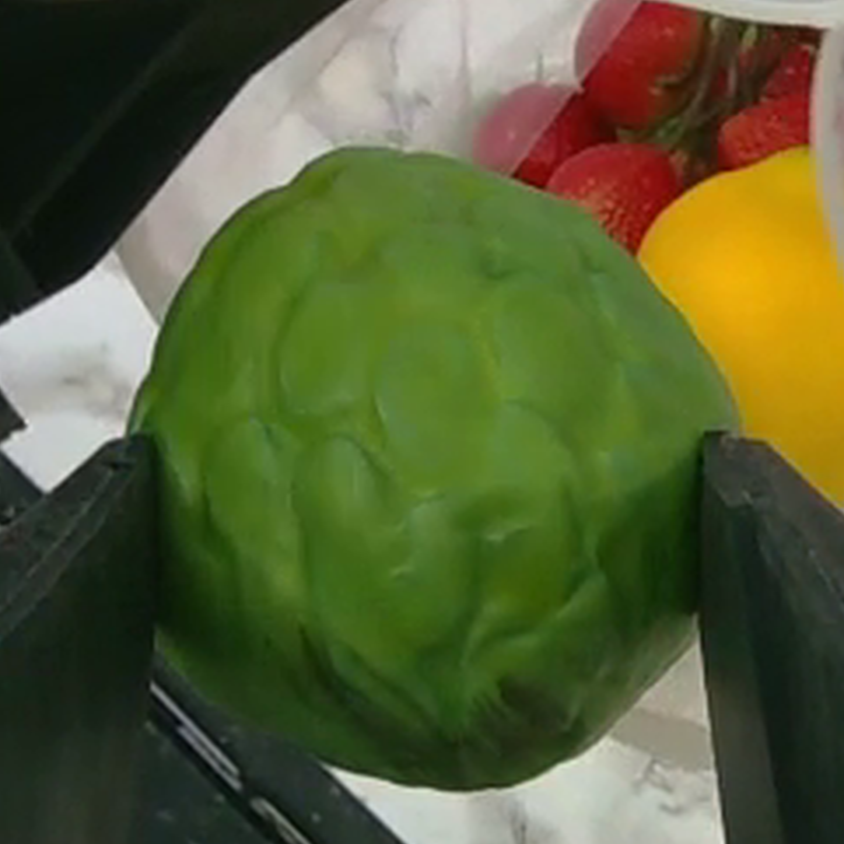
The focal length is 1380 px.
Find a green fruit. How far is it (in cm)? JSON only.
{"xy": [425, 407], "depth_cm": 13.0}
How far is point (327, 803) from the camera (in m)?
0.44
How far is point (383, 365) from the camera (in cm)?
13.2
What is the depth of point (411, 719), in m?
0.13
